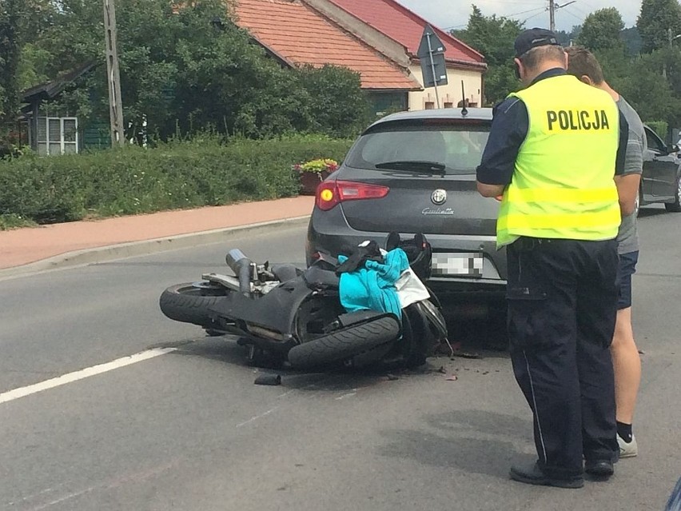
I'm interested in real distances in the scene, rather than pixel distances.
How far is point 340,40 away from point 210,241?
23.9 m

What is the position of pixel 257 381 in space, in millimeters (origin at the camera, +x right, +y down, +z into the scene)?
(-494, 754, 6285)

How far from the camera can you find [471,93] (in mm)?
43219

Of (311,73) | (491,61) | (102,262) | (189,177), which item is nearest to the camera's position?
(102,262)

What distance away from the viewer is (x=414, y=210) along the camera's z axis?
682 centimetres

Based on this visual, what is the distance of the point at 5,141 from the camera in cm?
2934

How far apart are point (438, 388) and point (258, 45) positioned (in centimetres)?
2506

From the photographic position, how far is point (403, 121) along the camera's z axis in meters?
7.24

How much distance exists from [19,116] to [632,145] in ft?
90.1

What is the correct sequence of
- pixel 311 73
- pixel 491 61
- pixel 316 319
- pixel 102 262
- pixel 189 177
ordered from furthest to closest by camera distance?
1. pixel 491 61
2. pixel 311 73
3. pixel 189 177
4. pixel 102 262
5. pixel 316 319

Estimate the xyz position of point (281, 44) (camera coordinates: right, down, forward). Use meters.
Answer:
(-1.89, -6.79, 33.84)

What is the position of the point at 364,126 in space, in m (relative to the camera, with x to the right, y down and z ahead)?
(0.67, -3.66, 29.95)

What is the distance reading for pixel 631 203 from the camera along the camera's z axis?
4.66m

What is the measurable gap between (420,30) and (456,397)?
40334 mm

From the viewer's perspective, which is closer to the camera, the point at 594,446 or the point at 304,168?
the point at 594,446

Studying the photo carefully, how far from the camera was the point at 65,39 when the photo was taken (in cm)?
2723

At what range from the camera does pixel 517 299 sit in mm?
4328

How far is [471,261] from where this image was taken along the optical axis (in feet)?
21.9

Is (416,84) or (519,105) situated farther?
(416,84)

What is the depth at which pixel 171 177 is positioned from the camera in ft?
60.3

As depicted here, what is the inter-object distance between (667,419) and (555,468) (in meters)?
1.38

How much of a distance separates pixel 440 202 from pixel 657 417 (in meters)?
1.99
